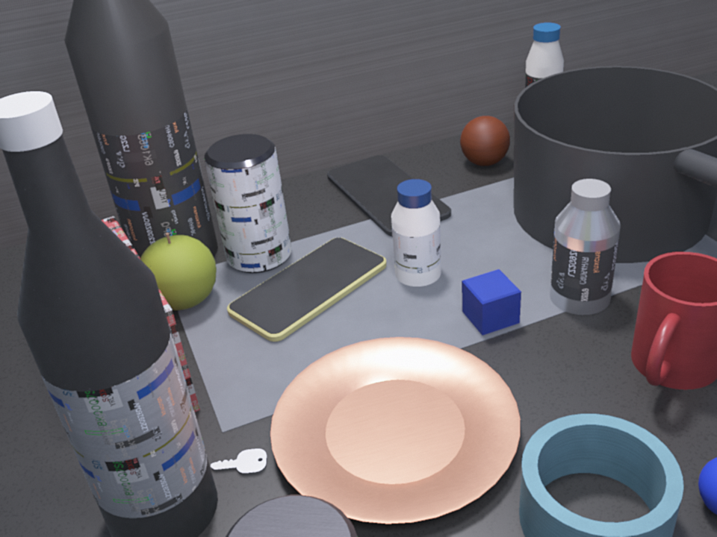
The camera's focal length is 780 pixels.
Relative to point [454, 422], how far back does the pot at [620, 124] sit (cm)?
27.0cm

Is the phone at [305, 289] less than 30cm from the camera? Reply YES or NO.
NO

what depth is point [384, 131] at
I need it in cm.
123.9cm

Depth of the cube at [491, 301] minus depth of point [617, 497] (cm)?
12.2cm

Find which of point [287, 403] and point [560, 205] lies farther from the camera.
Point [560, 205]

What distance separates point [715, 418] from the camera (cm)?
56.6cm

